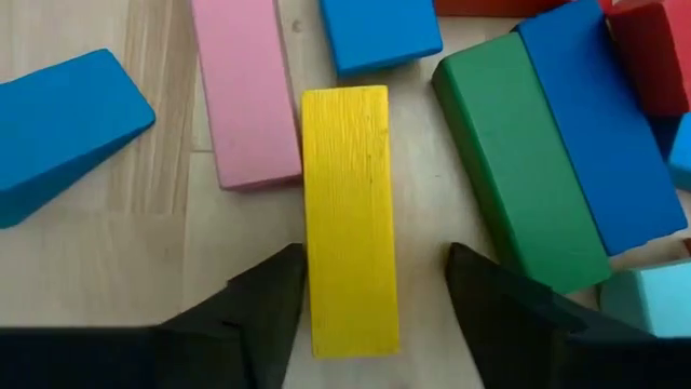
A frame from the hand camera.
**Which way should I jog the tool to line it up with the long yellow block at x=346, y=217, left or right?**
left

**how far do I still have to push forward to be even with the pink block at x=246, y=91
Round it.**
roughly 1cm

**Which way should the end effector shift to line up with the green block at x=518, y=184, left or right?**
right

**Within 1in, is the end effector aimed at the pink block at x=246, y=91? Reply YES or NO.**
NO

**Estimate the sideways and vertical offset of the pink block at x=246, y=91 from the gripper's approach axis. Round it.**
4cm left, then 5cm up

